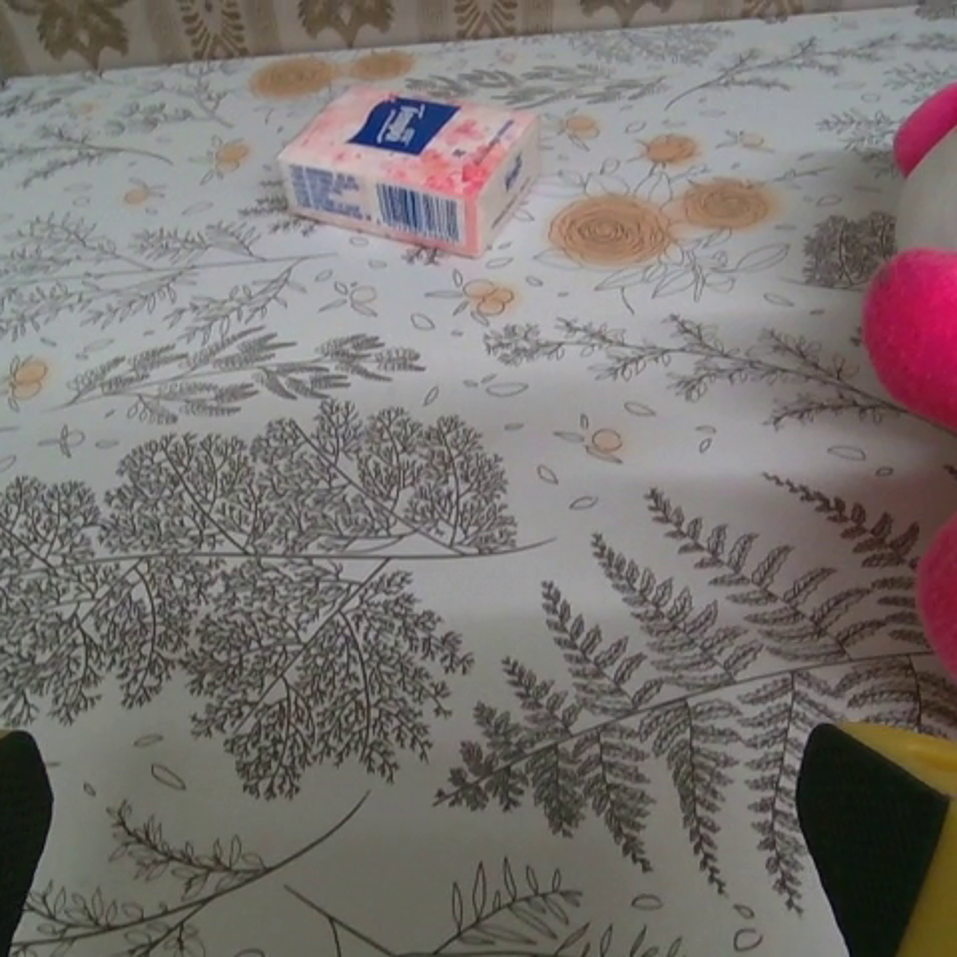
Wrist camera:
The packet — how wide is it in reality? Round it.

About 5 cm, judging by the image.

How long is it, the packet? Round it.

Roughly 8 cm at its longest.

